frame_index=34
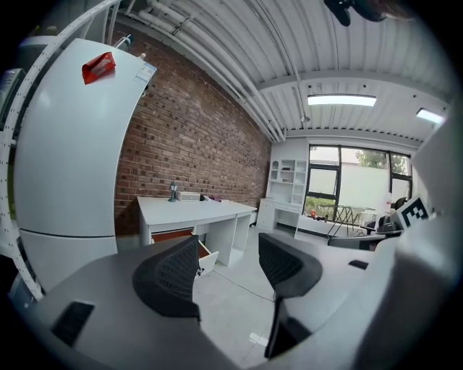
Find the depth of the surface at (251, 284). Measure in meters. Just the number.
0.90
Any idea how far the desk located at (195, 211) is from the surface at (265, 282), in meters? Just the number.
1.09
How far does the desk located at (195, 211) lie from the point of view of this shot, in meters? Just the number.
0.83
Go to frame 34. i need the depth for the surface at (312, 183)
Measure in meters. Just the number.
2.83
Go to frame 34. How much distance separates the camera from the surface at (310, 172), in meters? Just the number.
2.90
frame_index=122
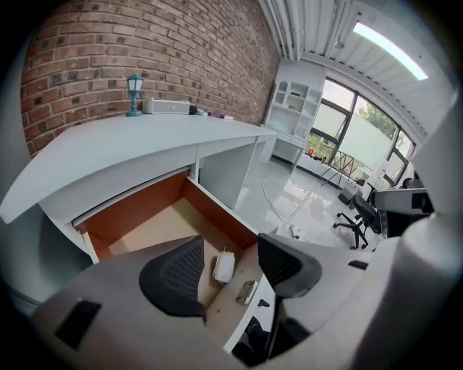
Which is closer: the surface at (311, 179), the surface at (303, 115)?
surface at (303, 115)
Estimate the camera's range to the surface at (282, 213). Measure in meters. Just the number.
1.16
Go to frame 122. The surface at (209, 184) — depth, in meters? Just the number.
1.06
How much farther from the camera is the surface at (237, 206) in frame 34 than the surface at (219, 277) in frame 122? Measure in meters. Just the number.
1.07
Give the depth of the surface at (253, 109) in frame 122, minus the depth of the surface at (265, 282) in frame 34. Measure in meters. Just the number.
0.77
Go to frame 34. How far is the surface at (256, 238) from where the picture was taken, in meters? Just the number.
2.01
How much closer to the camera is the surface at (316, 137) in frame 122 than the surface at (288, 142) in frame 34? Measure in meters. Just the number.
0.70
